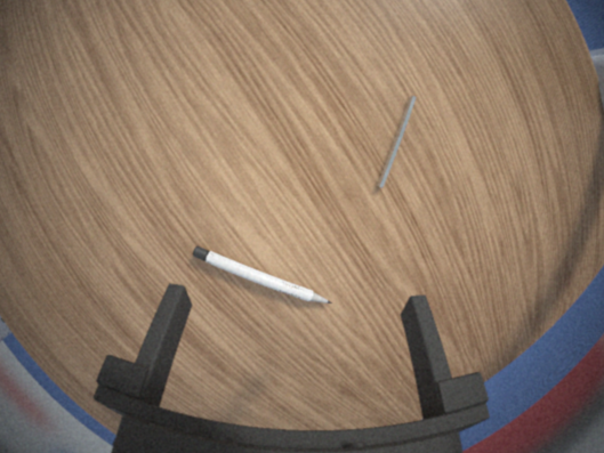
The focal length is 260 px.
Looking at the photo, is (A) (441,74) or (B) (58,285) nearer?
(A) (441,74)

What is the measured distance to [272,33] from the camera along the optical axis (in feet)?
0.42

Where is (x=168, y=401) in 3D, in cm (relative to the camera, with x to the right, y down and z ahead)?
(-15.4, 20.8, 23.6)

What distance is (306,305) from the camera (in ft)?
0.62

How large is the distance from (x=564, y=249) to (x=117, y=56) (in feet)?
1.47

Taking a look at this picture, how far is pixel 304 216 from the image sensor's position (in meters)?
0.17

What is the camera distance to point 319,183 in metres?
0.16

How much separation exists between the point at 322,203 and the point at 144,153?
12.4 centimetres

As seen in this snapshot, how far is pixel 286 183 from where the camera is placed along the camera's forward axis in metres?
0.16

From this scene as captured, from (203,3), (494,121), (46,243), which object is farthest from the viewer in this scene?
(46,243)

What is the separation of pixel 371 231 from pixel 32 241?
322 millimetres

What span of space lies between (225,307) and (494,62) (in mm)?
278

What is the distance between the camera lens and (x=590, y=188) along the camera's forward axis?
6.53 inches

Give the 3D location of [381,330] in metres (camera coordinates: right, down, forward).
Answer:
(0.065, 0.086, 0.200)

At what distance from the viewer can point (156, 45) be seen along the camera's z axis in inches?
4.95

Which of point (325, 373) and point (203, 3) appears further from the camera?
point (325, 373)

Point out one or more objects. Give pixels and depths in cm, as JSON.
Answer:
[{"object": "pen", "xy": [257, 275], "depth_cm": 17.1}]

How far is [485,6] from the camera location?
0.380 ft
